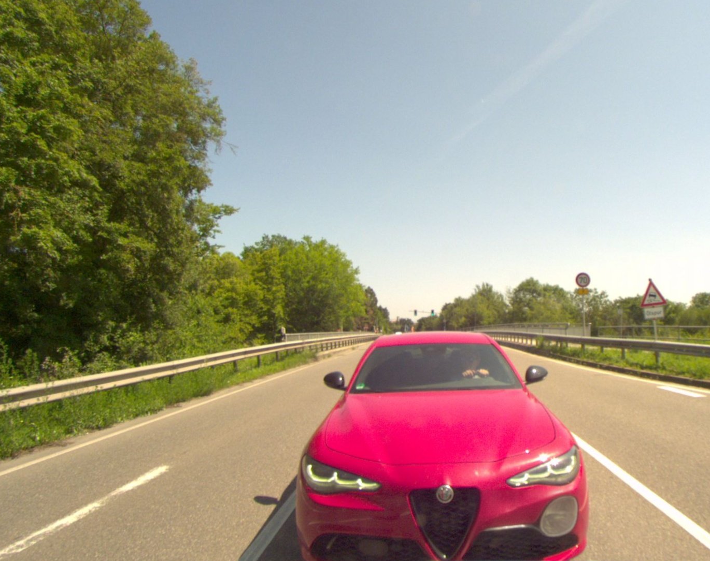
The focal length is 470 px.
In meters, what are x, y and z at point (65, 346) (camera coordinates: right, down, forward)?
(-7.16, 1.77, 13.35)

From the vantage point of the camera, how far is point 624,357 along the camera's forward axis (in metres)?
13.9

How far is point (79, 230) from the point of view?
12.5 meters

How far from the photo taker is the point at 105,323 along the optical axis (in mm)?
13792

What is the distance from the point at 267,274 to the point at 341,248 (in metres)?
16.1

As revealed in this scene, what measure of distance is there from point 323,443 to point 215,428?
5.71m

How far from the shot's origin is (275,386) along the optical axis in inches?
539

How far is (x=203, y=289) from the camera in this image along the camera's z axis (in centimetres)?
1995

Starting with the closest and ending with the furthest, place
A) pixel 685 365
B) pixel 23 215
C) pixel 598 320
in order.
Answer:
pixel 23 215 < pixel 685 365 < pixel 598 320

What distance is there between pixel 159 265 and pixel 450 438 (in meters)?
15.6

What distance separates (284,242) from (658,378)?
74018 millimetres

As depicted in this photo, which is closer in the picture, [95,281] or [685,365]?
[685,365]

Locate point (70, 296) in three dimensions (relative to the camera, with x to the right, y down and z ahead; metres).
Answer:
(-6.65, 0.46, 12.74)

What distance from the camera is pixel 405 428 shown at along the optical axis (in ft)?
10.4

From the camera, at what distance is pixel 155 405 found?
9.57 metres

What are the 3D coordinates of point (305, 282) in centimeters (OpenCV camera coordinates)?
(-606, 43, 6742)

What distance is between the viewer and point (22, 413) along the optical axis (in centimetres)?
729

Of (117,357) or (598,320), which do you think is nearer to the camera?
(117,357)

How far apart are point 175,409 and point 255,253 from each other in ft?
206

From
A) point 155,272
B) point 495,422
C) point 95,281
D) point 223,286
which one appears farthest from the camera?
point 223,286

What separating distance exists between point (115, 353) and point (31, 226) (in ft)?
25.1

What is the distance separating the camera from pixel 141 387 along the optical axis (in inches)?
378

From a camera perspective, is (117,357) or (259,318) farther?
(259,318)
